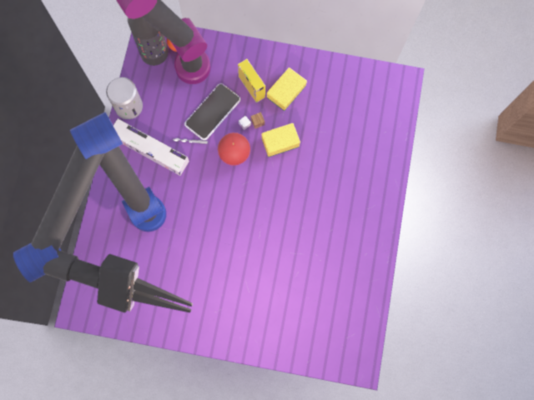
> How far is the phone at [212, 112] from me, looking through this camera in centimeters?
176 cm
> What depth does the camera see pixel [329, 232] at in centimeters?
170 cm
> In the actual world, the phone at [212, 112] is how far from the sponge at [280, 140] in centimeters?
20 cm
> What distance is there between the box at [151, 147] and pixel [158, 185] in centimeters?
10 cm
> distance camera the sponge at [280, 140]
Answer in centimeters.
171 cm
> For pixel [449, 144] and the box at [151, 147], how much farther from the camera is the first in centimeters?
95 cm
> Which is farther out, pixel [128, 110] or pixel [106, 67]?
Pixel [106, 67]
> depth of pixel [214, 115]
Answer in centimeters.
176 cm
